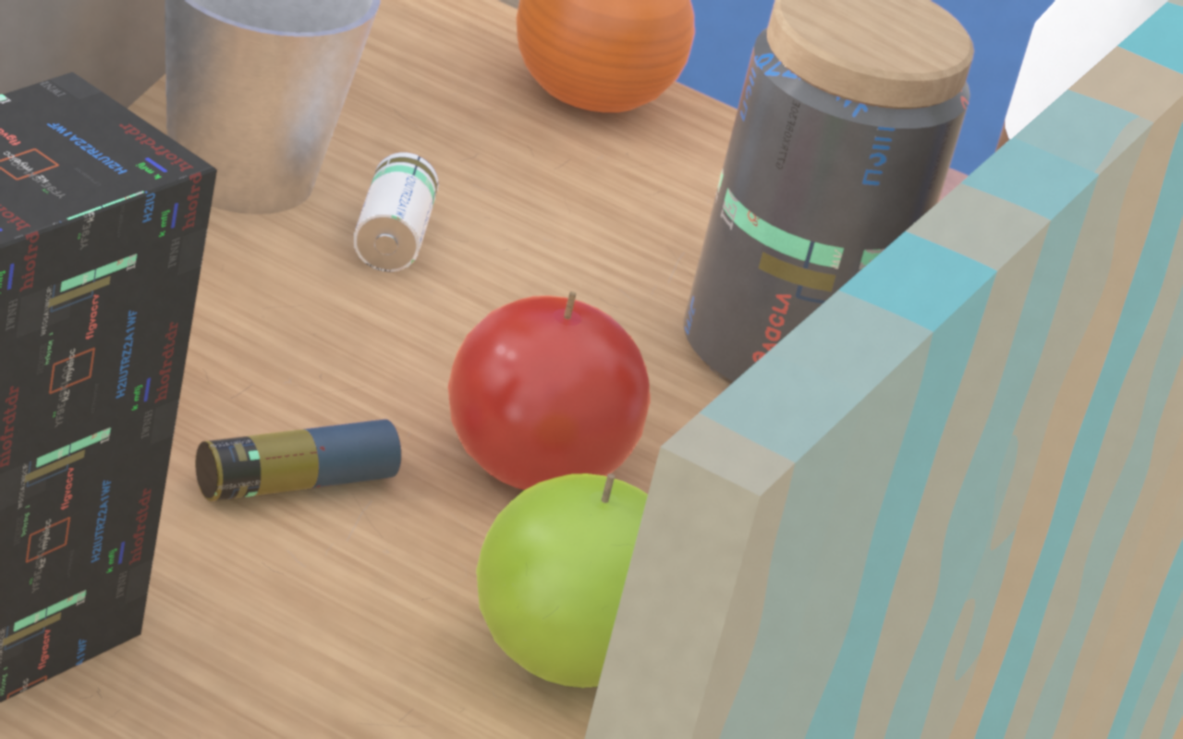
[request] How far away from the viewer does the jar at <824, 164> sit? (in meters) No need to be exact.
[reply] 1.2
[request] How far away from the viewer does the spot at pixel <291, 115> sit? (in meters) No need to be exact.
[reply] 1.3
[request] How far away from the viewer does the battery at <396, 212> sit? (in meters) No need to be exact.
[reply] 1.3
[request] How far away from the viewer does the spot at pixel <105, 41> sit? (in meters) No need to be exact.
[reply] 1.3
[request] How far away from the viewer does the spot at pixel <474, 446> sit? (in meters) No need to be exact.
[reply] 1.2
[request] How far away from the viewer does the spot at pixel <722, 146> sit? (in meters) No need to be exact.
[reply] 1.5
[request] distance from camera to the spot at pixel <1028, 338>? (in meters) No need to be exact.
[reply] 0.7
